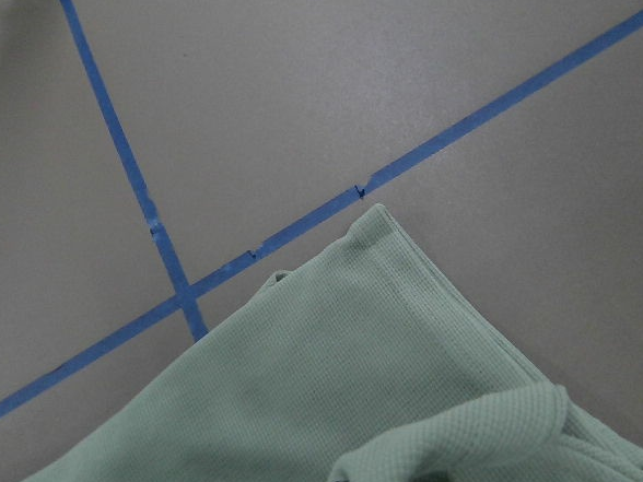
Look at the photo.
Comparing the spot at pixel (416, 63) and the spot at pixel (517, 310), the more distant object is the spot at pixel (416, 63).
In this photo, of the spot at pixel (149, 83) and the spot at pixel (88, 363), the more distant one is the spot at pixel (149, 83).
In camera coordinates, the spot at pixel (341, 172) has a depth of 31.3 cm.
The direct distance between the spot at pixel (341, 172) and the spot at pixel (82, 269) works out to 18.3 cm.
Comparing the spot at pixel (82, 269) and the spot at pixel (526, 147), the more distant object is the spot at pixel (82, 269).
